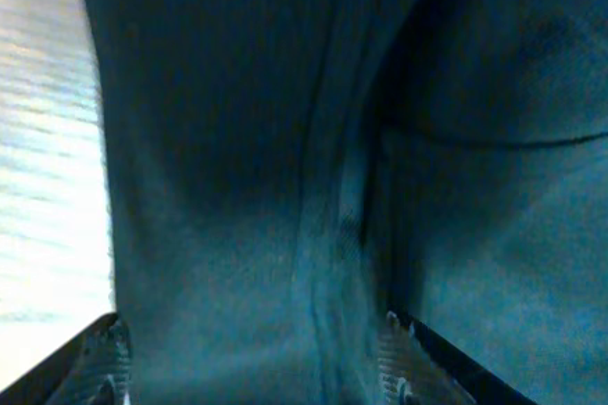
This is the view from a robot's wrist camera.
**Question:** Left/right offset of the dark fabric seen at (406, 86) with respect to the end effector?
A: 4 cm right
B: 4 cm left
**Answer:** A: 4 cm right

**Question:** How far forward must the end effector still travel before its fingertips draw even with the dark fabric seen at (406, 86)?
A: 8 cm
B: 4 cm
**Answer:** B: 4 cm

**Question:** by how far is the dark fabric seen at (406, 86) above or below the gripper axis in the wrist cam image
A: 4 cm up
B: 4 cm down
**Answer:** A: 4 cm up

